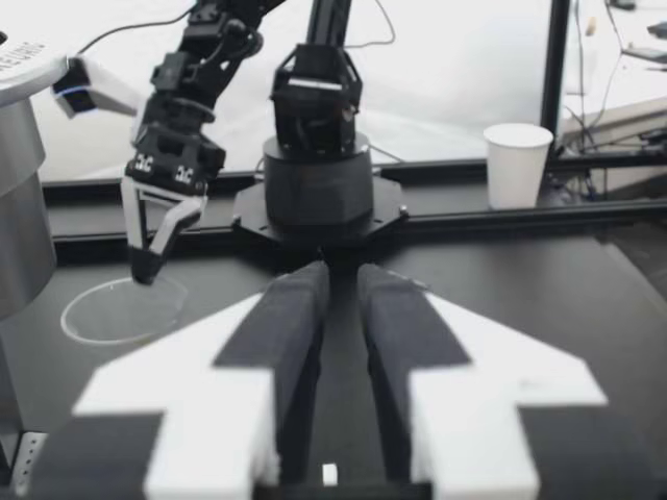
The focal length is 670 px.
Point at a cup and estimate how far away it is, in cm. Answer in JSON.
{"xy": [517, 172], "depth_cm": 73.5}
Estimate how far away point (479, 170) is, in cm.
86.0
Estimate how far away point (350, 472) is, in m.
0.433
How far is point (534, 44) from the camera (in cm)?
89.1
